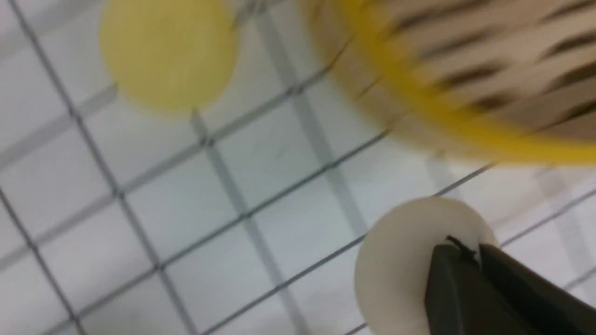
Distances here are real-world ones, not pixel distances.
The distance separating the spot at pixel (136, 121) and the spot at pixel (228, 282) is roughly 0.088 m.
The spot at pixel (237, 244) appears at a camera distance of 0.206 m.
The z-distance from the camera to the spot at pixel (228, 282) is 0.208 m.
Measured from the camera, the spot at pixel (505, 187) is 0.210 m away.
